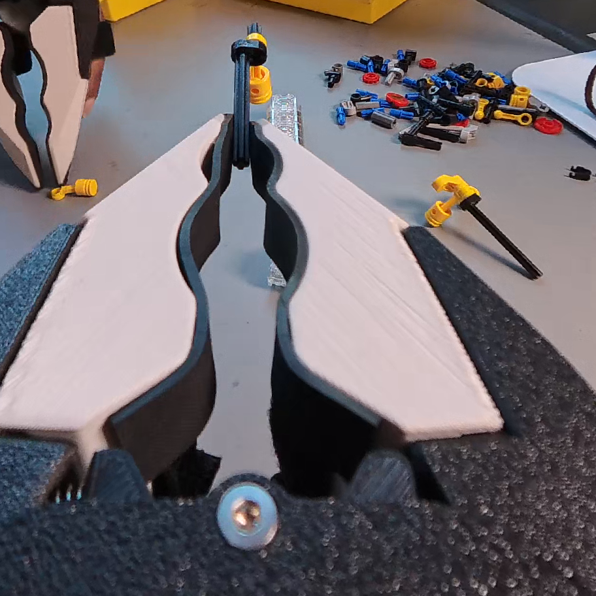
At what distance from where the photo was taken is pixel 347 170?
1.013ft

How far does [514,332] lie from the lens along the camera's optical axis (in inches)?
3.26

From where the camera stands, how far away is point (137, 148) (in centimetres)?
32.3

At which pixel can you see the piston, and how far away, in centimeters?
(75, 190), 28.8 centimeters

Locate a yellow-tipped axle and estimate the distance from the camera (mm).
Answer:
(468,202), 265 mm

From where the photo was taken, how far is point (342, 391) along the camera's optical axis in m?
0.073

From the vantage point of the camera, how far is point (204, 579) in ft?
0.177

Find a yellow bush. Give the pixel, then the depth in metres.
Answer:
(257, 79), 0.154 metres

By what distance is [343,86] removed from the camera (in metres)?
0.373

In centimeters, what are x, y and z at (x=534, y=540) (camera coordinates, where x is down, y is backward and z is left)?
(2.3, -6.3, -2.3)

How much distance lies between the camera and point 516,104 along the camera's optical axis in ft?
1.133

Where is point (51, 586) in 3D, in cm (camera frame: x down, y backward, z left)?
(2.4, -5.2, 2.2)

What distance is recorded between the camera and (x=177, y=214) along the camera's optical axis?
96mm
